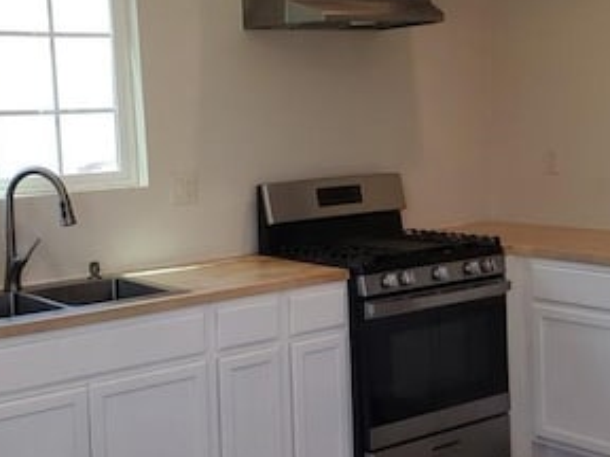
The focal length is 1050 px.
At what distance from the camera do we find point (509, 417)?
157 inches

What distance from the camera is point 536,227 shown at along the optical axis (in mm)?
4555

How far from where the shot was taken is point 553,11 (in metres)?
4.43

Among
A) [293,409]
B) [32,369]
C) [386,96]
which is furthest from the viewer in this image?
[386,96]

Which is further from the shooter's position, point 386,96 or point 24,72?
point 386,96

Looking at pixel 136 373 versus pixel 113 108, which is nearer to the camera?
pixel 136 373

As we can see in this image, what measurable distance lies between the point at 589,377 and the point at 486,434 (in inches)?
17.0

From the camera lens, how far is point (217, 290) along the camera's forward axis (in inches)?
128

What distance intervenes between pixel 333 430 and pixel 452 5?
1996 millimetres

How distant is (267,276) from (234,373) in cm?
37

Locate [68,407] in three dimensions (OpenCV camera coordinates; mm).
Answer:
(-663, 502, 2943)

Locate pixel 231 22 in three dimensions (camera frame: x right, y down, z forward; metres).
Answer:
(-0.27, -0.76, 3.85)

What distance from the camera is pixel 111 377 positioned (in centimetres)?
302

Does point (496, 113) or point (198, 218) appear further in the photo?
point (496, 113)

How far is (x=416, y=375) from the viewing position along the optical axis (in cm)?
369

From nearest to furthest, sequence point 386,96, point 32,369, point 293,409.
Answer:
point 32,369, point 293,409, point 386,96

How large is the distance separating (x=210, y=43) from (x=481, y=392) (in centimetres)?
162

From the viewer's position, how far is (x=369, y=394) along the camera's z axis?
3.57 m

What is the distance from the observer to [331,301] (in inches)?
139

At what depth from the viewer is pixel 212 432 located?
3.25 m

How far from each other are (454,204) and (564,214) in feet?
1.53

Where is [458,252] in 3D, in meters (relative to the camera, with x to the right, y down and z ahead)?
(0.55, 0.09, 3.78)

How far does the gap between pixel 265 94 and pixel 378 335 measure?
3.40 ft
